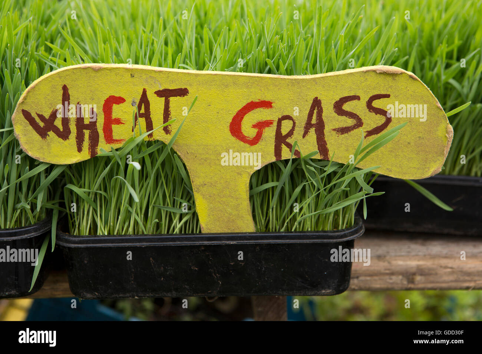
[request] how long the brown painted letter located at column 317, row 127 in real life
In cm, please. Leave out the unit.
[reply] 4.7
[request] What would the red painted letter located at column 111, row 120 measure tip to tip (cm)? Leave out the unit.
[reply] 3.6
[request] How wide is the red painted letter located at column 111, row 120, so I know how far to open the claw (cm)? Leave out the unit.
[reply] 1.5
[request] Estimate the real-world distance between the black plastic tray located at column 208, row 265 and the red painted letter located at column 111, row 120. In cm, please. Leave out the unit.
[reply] 13.6
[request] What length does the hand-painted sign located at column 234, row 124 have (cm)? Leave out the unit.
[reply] 33.1
